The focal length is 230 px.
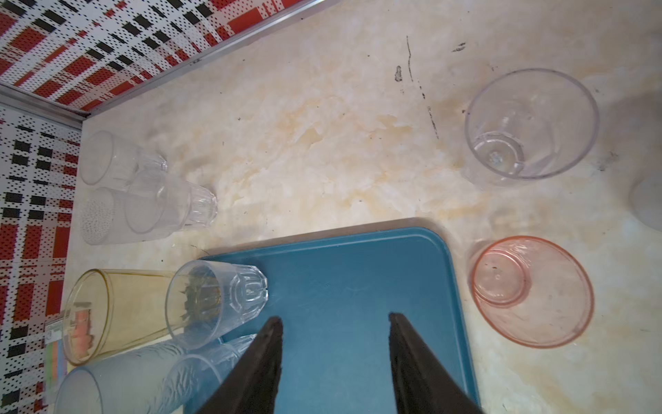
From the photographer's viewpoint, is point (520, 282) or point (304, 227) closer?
point (520, 282)

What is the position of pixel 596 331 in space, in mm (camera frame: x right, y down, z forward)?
(240, 109, 210)

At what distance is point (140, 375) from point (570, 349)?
41.8 cm

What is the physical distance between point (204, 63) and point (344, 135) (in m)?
0.371

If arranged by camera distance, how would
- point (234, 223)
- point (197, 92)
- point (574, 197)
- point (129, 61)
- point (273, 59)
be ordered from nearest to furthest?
point (574, 197) < point (234, 223) < point (273, 59) < point (197, 92) < point (129, 61)

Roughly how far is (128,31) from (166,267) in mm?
418

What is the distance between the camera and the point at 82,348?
22.4cm

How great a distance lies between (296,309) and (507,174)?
292mm

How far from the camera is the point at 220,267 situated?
26.1cm

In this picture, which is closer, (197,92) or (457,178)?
(457,178)

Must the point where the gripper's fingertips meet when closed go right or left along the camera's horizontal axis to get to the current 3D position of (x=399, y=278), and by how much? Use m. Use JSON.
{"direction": "right", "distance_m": 0.077}

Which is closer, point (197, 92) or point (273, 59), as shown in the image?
point (273, 59)

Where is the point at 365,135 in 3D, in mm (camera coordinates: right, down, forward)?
(45, -88, 317)

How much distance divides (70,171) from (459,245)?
88.4cm

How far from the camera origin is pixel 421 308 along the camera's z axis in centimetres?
25.7

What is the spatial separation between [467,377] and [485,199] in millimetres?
173

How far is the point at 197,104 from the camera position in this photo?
17.37 inches

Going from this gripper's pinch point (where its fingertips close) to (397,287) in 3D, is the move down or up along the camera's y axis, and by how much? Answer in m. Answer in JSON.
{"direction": "down", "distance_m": 0.040}

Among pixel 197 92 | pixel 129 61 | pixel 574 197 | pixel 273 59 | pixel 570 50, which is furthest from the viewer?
pixel 129 61

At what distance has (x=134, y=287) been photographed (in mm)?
248

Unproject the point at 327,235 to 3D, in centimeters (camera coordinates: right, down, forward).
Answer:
(-0.7, 4.0, 31.3)

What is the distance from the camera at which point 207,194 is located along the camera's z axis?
37.4 centimetres

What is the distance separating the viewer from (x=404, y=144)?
29.8 centimetres

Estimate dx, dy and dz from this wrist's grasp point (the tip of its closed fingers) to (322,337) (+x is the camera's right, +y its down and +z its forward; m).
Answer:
(-0.014, 0.104, 0.193)

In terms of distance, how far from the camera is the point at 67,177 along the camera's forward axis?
0.583 metres

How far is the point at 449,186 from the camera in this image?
0.892 ft

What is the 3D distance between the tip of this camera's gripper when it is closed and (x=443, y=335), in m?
0.207
